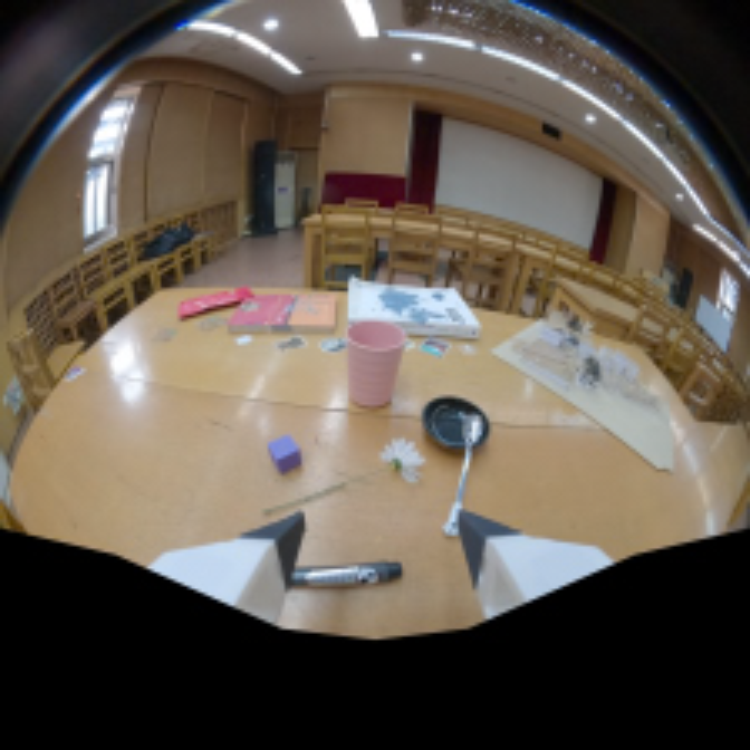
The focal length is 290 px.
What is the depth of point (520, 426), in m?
0.408
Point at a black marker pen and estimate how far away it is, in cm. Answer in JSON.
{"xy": [359, 574], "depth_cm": 21.5}
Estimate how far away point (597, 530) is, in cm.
25.5
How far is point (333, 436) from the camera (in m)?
0.368
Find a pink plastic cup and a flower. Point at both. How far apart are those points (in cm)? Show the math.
Pink plastic cup: pixel (369, 356), depth ~ 36.0 cm
Flower: pixel (403, 460), depth ~ 32.1 cm
Difference in the image plane ~ 12.6 cm
Depth difference = 36.0 - 32.1 = 3.9 cm
Total distance = sqrt(difference in the image plane**2 + depth difference**2) = sqrt(12.6**2 + 3.9**2) = 13.2 cm
